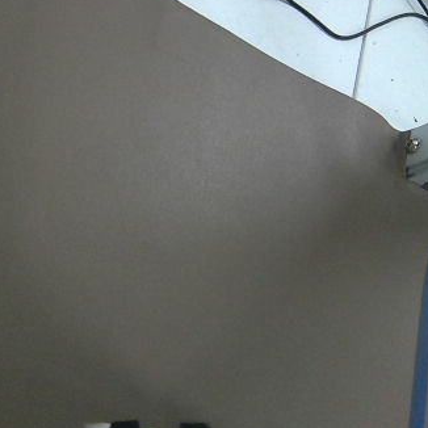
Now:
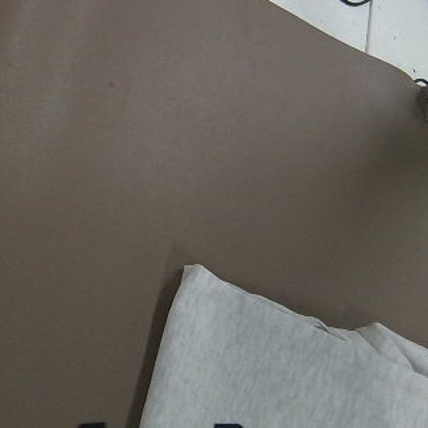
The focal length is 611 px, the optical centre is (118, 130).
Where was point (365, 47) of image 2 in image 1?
[353, 89]
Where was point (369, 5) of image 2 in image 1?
[362, 40]
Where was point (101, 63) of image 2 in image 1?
out of view
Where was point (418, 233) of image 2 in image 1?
[382, 327]
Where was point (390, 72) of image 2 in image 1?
[359, 113]
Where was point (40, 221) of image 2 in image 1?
out of view
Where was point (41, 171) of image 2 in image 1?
out of view
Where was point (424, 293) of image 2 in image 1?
[385, 414]
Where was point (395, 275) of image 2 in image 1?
[343, 385]
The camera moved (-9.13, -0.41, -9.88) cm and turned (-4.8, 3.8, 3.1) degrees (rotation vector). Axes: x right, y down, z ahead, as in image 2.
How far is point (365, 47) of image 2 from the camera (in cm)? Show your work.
Same point in image 1: (353, 89)
Lens distortion: small
With the camera's turn undone = (353, 89) rotated by (4.8, -3.8, -3.1) degrees = (306, 27)
Shift in x = 306 - 365 = -59 px
Pixels from centre = 306 - 118 = 188 px
Depth = (focal length * move right - pixels from centre * move ahead) / shift = (611 * (-9.13) - 188 * (-9.88)) / (-59) = (-5578.43 - (-1857.44)) / (-59) = -3720.99 / (-59) = 63.1 cm
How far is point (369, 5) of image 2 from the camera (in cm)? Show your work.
Same point in image 1: (362, 40)
Lens distortion: small
With the camera's turn undone = (362, 40) rotated by (4.8, -3.8, -3.1) degrees = (313, -22)
Shift in x = 313 - 369 = -56 px
Pixels from centre = 313 - 118 = 195 px
Depth = (focal length * move right - pixels from centre * move ahead) / shift = (611 * (-9.13) - 195 * (-9.88)) / (-56) = (-5578.43 - (-1926.6)) / (-56) = -3651.83 / (-56) = 65.2 cm
